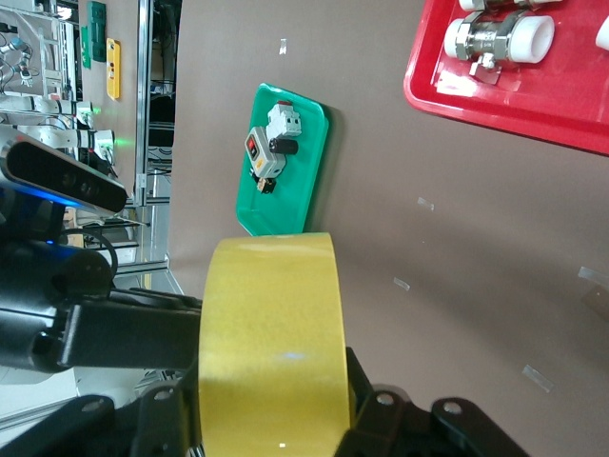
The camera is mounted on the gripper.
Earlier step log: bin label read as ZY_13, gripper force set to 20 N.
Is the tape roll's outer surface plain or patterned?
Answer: It is plain yellow with a slight shine.
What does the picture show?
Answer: A robot gripper holds a roll of yellow tape above a brown work surface with a green tray of small parts and a red tray holding metal fittings with white ends.
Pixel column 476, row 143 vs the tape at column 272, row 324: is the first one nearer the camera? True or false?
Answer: false
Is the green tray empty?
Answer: No, it has small parts in it.
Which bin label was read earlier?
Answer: The bin label read earlier was ZY_13.
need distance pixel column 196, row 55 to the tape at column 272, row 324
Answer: The distance is about 124.1 cm.
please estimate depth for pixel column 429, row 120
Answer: Somewhere near 49.8 cm.
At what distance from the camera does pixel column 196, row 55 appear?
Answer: Pixel column 196, row 55 sits about 116.5 cm away.
